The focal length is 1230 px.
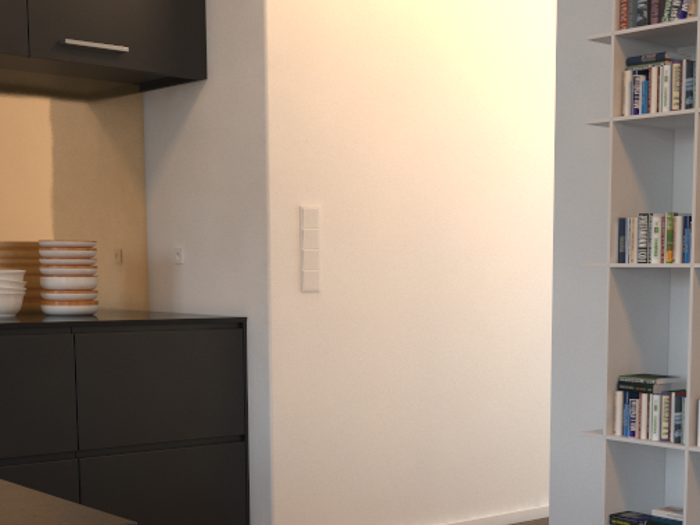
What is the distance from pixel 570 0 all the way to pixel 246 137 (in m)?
1.54

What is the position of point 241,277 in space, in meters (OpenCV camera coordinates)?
(-0.38, 0.06, 4.44)

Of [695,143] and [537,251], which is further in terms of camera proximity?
[537,251]

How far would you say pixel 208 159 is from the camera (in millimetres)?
4610

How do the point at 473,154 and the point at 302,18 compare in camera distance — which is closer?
the point at 302,18

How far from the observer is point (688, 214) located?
2.71 meters

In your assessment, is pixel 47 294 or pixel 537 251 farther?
pixel 537 251

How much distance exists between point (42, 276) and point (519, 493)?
6.80 ft

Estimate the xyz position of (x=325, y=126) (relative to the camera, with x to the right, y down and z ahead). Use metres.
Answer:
(-0.08, -0.47, 4.46)

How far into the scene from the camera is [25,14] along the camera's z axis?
166 inches

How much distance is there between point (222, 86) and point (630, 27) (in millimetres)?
2056

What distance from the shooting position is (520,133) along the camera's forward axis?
16.6ft

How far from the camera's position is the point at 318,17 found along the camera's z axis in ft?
14.6

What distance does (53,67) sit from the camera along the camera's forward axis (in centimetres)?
459

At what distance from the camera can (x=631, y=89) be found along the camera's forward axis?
279cm

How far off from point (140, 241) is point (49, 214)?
0.38 meters

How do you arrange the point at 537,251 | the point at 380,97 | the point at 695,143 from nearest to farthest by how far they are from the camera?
the point at 695,143 → the point at 380,97 → the point at 537,251

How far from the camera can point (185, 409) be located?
4269 millimetres

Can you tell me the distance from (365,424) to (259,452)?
16.9 inches

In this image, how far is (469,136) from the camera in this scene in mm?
4875

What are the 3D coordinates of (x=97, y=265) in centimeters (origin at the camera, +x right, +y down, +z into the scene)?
(-96, 2, 486)

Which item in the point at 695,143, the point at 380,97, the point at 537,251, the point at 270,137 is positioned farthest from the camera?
the point at 537,251

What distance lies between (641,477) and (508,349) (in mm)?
2150
